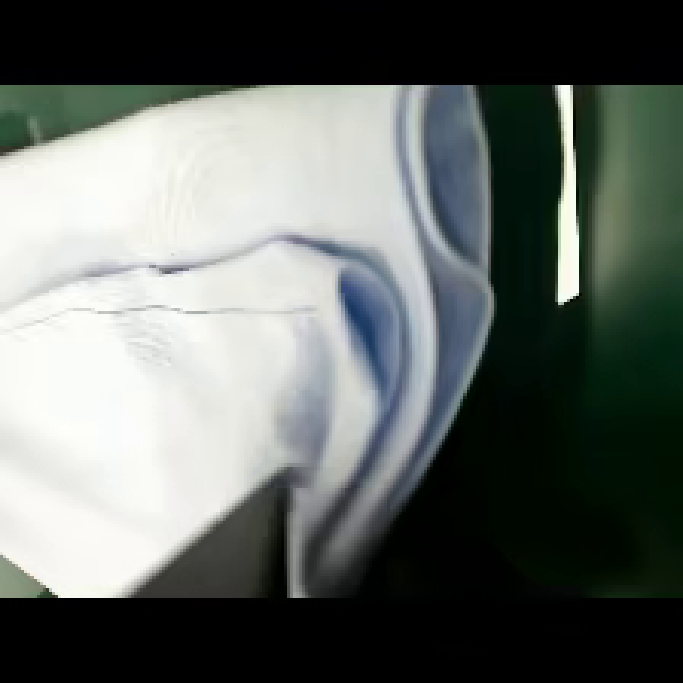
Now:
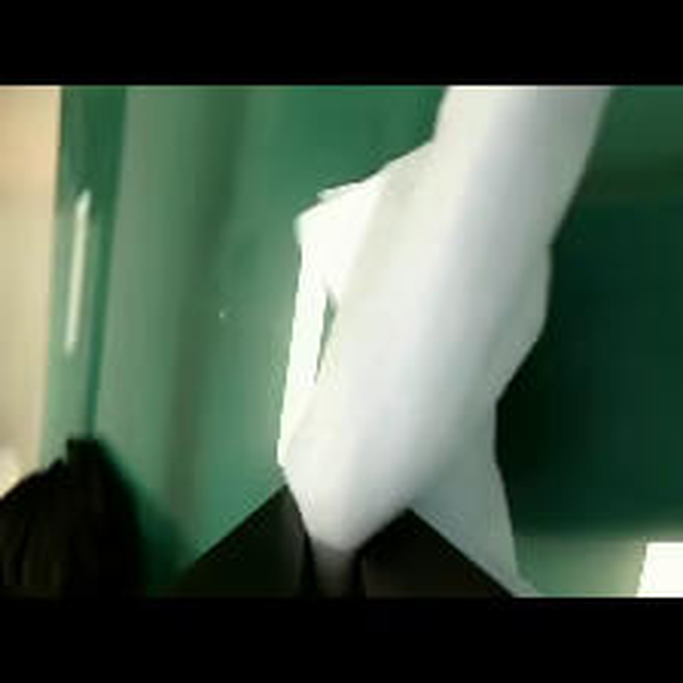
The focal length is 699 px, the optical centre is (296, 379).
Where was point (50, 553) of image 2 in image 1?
out of view
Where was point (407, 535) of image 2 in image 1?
on the gripper
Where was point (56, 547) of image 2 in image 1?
out of view
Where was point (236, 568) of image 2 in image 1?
on the gripper
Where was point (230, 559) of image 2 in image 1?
on the gripper
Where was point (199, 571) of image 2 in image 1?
on the gripper
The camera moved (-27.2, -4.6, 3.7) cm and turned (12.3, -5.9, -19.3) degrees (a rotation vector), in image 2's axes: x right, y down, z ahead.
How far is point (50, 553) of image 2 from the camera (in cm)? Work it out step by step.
Same point in image 1: out of view, so can't triangulate
Depth ≈ 67.1 cm
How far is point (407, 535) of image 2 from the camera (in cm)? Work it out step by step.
Same point in image 1: it moves with the camera, so can't triangulate
Depth ≈ 12.7 cm
